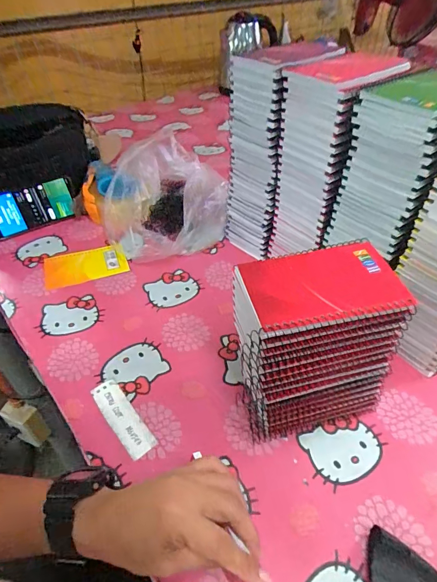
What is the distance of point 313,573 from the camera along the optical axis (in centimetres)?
32.3

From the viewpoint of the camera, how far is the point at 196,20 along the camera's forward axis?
49.06 inches

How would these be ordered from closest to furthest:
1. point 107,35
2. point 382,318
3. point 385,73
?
point 382,318 → point 385,73 → point 107,35

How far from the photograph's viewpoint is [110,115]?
1.14m

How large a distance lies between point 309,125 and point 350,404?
31.9cm

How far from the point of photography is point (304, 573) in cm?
32.4

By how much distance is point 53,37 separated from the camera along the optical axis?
1.09 metres

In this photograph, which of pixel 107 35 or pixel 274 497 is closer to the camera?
pixel 274 497

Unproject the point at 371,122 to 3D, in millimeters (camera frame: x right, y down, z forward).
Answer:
(156, -173, 381)

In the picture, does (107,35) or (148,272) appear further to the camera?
(107,35)

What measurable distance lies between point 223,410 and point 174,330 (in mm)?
139

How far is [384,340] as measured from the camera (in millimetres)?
334

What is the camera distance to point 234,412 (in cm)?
43.5

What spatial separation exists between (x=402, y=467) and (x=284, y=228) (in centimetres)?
34.0

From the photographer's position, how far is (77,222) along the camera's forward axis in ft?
2.33

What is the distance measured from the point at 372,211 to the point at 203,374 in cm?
27.9

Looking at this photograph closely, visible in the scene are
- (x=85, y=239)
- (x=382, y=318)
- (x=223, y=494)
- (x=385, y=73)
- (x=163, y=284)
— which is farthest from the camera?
(x=85, y=239)

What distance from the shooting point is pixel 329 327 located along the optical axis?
11.68 inches

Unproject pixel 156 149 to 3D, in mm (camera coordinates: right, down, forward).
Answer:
(-128, -293, 767)

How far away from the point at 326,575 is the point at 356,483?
88 millimetres

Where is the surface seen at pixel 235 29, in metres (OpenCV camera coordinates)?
(0.054, -0.817, 1.161)

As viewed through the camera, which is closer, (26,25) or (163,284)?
(163,284)

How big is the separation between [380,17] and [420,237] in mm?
1772
